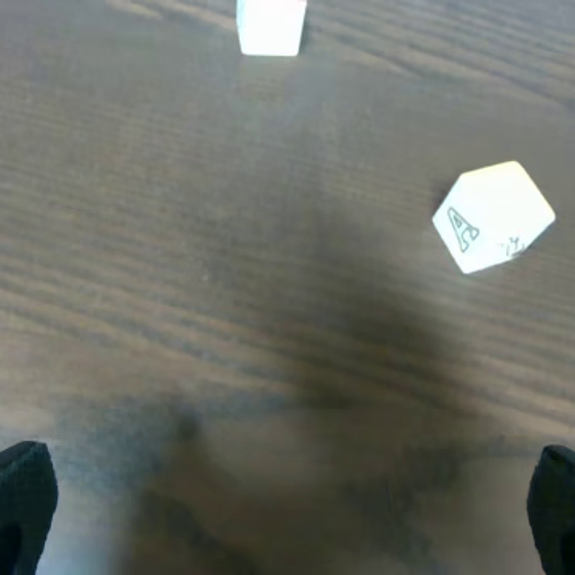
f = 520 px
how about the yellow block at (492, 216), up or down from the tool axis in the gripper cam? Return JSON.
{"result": "up"}
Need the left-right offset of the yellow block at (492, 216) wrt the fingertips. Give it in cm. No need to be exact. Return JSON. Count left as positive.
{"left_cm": -8}
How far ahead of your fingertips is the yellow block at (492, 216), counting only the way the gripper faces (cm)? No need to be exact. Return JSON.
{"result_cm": 12}
